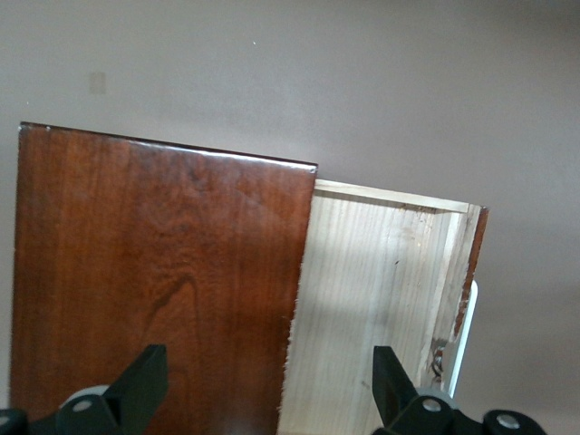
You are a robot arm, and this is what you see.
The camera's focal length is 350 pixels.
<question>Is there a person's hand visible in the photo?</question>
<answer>No, none is visible.</answer>
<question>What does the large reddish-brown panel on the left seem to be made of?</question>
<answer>It seems to be made of glossy, stained wood.</answer>
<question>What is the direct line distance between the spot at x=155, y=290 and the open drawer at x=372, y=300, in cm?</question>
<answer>23.9</answer>
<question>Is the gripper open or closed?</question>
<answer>It is open.</answer>
